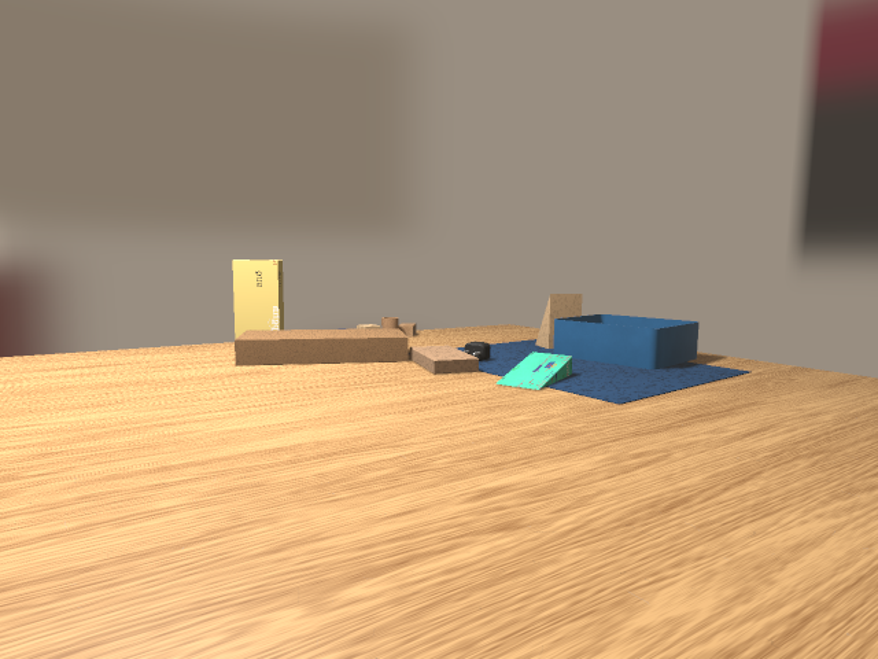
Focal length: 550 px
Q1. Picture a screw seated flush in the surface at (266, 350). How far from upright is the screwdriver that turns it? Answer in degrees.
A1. 90

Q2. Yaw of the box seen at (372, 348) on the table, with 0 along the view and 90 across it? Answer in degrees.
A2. 79

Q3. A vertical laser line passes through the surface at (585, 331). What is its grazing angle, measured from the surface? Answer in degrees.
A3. 0

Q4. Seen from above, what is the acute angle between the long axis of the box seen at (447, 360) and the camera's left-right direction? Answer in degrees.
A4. 72

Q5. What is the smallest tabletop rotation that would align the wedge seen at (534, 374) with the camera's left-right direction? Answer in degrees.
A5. 57

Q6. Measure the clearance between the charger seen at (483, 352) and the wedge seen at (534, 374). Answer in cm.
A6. 8.3

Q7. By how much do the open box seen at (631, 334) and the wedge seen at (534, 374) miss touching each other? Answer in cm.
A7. 11.2

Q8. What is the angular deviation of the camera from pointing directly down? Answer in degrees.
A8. 83

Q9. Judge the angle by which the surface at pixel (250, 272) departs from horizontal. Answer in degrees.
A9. 90

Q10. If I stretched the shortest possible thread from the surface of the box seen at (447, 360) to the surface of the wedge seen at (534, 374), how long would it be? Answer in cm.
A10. 5.2

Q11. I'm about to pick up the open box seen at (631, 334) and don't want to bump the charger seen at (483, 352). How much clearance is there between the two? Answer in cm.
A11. 11.4

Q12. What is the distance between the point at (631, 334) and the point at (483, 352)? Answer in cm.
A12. 20.7

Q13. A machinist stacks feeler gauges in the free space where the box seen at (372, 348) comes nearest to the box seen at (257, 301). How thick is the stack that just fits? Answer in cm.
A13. 6.4

